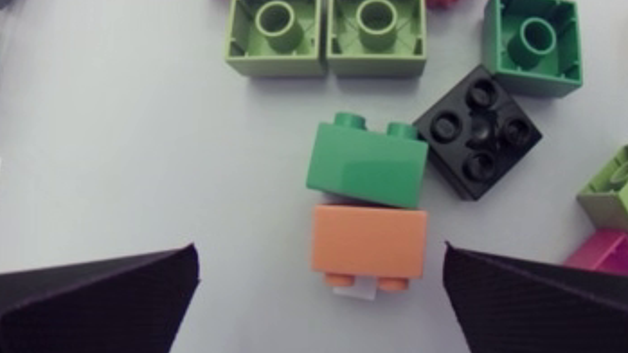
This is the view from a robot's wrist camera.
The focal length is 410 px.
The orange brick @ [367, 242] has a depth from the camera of 11 cm.
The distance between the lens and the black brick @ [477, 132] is 12 cm.
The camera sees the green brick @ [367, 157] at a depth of 11 cm.
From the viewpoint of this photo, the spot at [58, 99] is 17 cm away.
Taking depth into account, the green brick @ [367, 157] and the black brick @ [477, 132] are 4 cm apart.
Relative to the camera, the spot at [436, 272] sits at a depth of 14 cm.
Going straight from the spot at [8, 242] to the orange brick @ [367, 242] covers 19 cm.
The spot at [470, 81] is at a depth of 12 cm.
